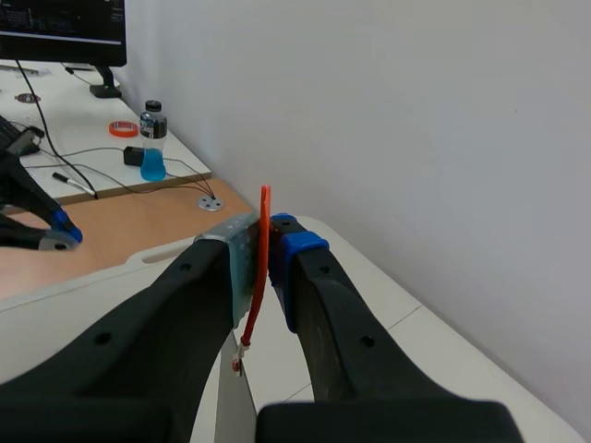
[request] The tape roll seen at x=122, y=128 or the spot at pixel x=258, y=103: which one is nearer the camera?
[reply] The spot at pixel x=258, y=103.
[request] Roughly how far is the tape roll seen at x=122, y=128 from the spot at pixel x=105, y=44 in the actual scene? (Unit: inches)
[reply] 11.1 inches.
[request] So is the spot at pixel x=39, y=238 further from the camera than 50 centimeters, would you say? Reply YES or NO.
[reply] NO.
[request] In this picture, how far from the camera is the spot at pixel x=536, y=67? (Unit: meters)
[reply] 0.482 meters.
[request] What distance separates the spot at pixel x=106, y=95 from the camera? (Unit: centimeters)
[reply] 142.5 centimeters.
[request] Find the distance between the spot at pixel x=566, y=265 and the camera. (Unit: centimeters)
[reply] 51.2 centimeters.
